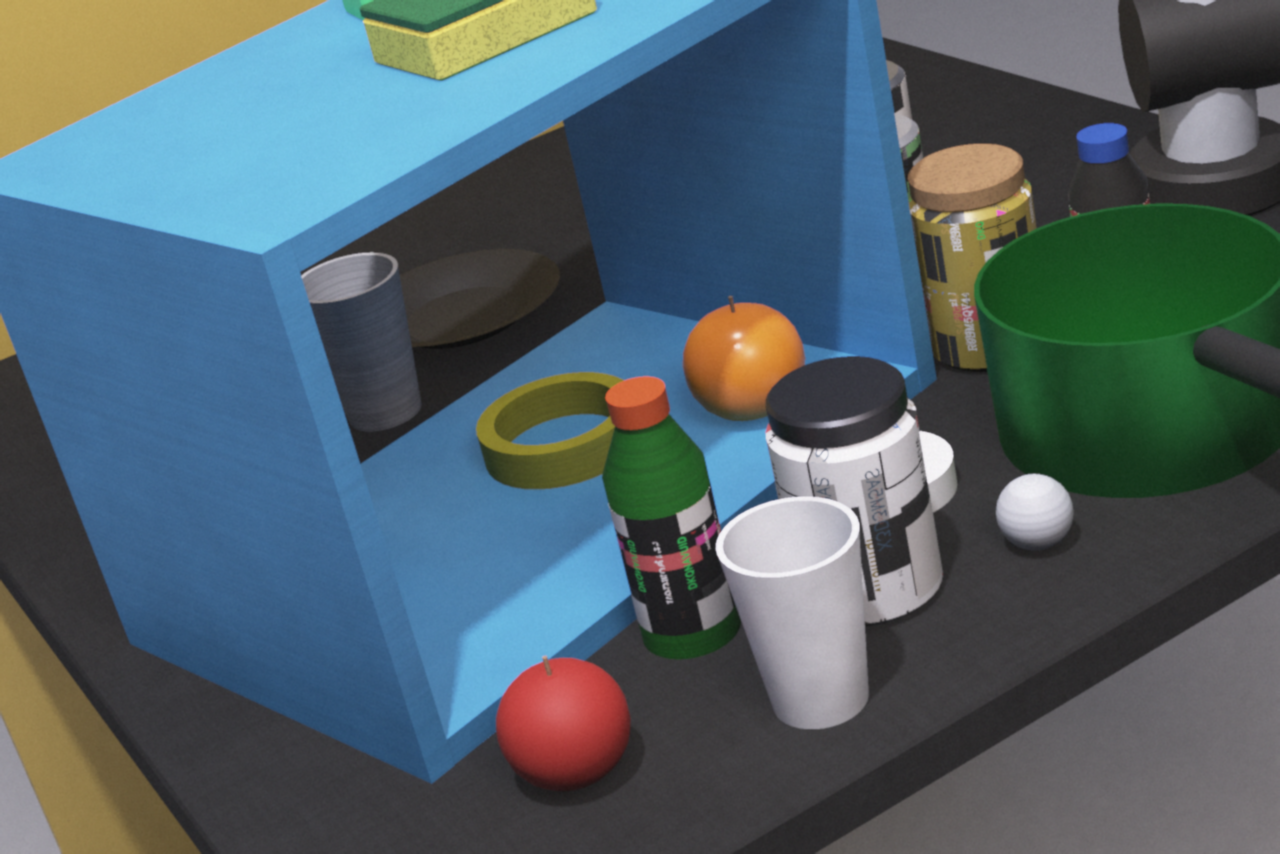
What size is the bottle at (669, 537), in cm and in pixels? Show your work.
Physical size ≈ 15.1 cm
Edge pixels: (632, 379), (698, 656)
Size in the image = √((698 - 632)² + (656 - 379)²) = 285 px
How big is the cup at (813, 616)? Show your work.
Physical size ≈ 11.0 cm
Edge pixels: (775, 501), (848, 719)
Size in the image = √((848 - 775)² + (719 - 501)²) = 230 px
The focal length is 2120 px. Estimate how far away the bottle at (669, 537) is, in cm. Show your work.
Distance = focal length × physical size / size in the image = 2120 × 15.1 / 285 = 112.3 cm
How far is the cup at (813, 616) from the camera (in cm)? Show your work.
Distance = focal length × physical size / size in the image = 2120 × 11.0 / 230 = 101.4 cm
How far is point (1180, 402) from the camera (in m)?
1.104
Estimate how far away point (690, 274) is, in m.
1.379
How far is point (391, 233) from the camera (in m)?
1.686
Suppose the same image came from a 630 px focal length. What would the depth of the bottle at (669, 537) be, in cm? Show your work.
Distance = focal length × physical size / size in the image = 630 × 15.1 / 285 = 33.4 cm
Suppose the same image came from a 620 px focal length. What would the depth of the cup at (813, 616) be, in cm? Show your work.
Distance = focal length × physical size / size in the image = 620 × 11.0 / 230 = 29.7 cm
